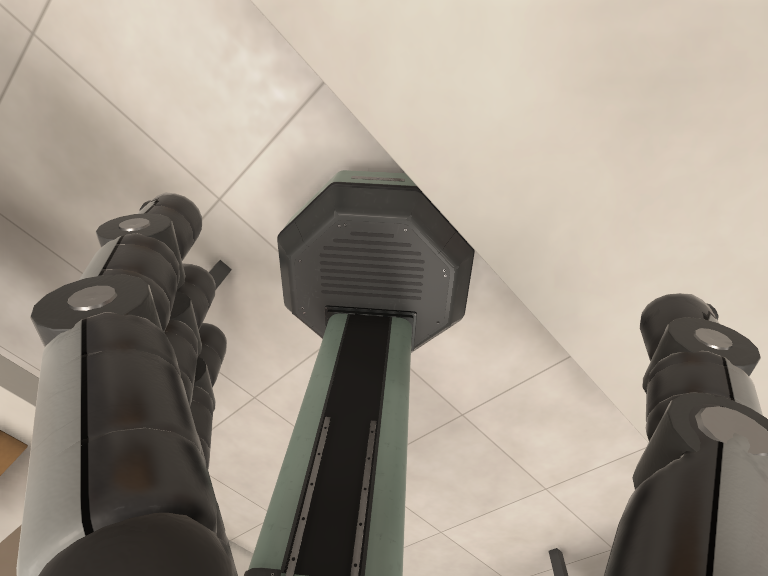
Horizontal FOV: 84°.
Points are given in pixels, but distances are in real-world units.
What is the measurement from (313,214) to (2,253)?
121.2 cm

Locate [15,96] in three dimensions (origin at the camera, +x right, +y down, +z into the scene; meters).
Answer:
(-1.035, -0.538, 1.204)

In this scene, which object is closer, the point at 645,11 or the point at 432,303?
the point at 645,11

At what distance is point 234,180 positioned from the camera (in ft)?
4.20

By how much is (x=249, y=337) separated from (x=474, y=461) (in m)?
1.09

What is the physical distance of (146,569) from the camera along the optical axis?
38 millimetres

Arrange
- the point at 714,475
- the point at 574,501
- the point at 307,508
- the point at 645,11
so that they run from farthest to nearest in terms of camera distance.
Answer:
1. the point at 574,501
2. the point at 307,508
3. the point at 645,11
4. the point at 714,475

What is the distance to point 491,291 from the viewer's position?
4.619ft

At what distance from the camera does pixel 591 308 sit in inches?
20.04

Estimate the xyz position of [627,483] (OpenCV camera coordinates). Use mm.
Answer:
(1051, 844, 1850)

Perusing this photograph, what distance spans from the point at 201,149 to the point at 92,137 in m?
0.32

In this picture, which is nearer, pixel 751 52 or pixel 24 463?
pixel 751 52

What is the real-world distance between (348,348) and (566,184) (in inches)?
27.85

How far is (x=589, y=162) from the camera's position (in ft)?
1.39

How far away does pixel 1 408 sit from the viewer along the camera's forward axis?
0.79 meters

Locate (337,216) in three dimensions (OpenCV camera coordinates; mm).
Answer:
(-113, -174, 1040)

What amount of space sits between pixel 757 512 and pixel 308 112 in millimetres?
1238

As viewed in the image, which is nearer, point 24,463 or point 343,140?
point 24,463

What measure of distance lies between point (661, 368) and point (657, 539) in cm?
5.2

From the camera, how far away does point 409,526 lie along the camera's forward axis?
7.066 feet

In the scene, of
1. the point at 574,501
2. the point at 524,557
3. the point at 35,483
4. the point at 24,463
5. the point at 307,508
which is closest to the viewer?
the point at 35,483

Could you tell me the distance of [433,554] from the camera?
227.2 cm

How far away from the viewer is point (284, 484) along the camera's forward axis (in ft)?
2.39
